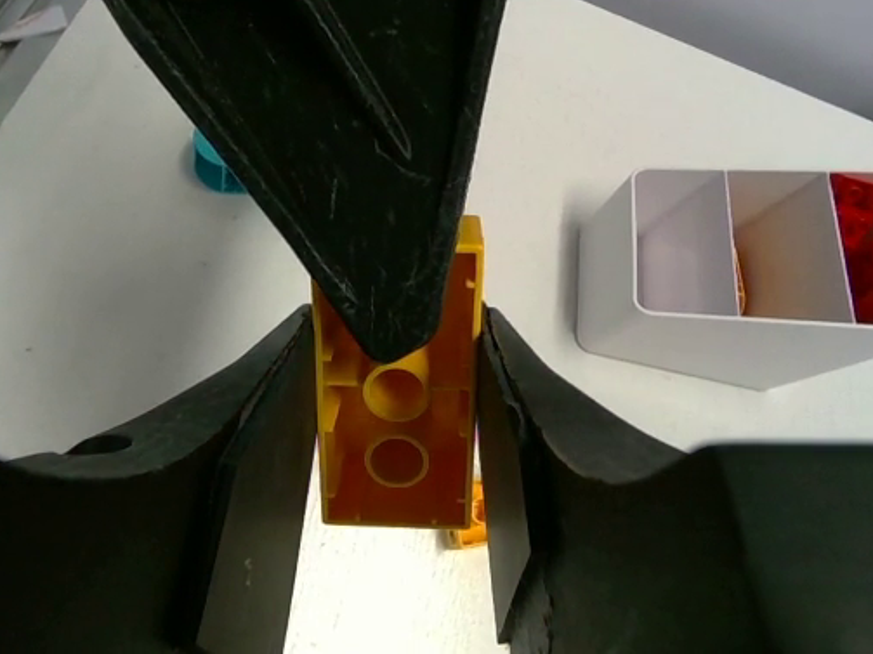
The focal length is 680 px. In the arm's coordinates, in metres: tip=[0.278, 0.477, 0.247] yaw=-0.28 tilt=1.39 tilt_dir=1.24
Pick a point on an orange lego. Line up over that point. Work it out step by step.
Orange lego: pixel (396, 420)
Spot straight below the gripper: (400, 323)
Error right in the picture ≈ -0.003 m
Error up in the picture ≈ -0.024 m
Picture right, in the arm's axes = (cos(yaw), sin(yaw)) = (cos(-0.28), sin(-0.28)) = (0.961, -0.276)
Picture up, in the arm's axes = (-sin(yaw), cos(yaw)) = (0.276, 0.961)
Move = error right × picture right + error up × picture up = -0.003 × (0.961, -0.276) + (-0.024) × (0.276, 0.961) = (-0.010, -0.022) m
New position = tip + move = (0.278, 0.477) + (-0.010, -0.022) = (0.268, 0.455) m
Length of the move = √((-0.010)² + (-0.022)²) = 0.024 m
Lined up before the move (within 0.02 m)? 0.024 ≥ 0.02, so no
